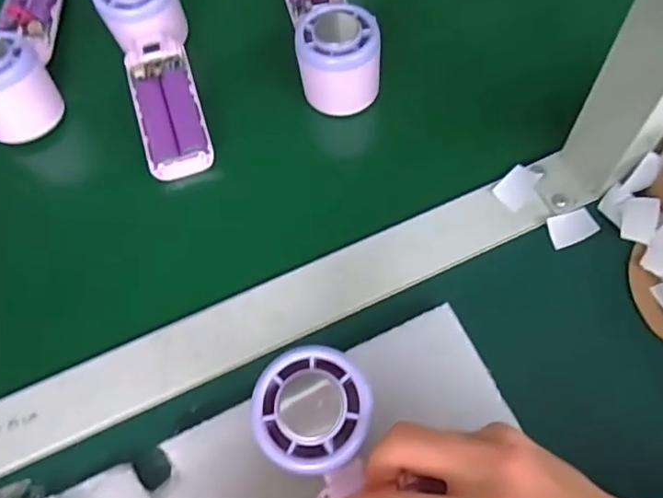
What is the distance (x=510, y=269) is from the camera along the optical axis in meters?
0.359

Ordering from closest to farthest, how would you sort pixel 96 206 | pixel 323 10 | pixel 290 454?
pixel 290 454 → pixel 323 10 → pixel 96 206

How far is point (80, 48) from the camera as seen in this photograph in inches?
18.75

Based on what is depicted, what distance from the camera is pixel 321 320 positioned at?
1.162 feet

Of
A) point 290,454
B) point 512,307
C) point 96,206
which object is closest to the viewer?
point 290,454

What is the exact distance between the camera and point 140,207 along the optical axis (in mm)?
536

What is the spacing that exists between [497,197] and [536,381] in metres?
0.119

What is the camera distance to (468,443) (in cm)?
23.8

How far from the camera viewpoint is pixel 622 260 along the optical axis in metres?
0.351

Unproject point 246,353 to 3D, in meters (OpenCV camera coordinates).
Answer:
(-0.050, 0.062, 0.351)

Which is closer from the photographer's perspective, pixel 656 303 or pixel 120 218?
pixel 656 303

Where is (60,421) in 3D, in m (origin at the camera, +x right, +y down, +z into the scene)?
(-0.153, 0.097, 0.341)

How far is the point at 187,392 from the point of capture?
1.128ft

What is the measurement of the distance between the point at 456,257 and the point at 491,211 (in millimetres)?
41

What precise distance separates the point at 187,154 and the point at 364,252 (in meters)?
0.138

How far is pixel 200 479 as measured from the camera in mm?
313

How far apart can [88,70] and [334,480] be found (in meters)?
0.375

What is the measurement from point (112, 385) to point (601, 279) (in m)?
0.296

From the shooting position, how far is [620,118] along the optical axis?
320mm

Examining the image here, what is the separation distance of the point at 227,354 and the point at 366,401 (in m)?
0.112

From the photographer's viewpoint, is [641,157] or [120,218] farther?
[120,218]

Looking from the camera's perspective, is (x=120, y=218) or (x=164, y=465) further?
(x=120, y=218)

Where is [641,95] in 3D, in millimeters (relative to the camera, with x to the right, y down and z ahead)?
(161, -80, 296)
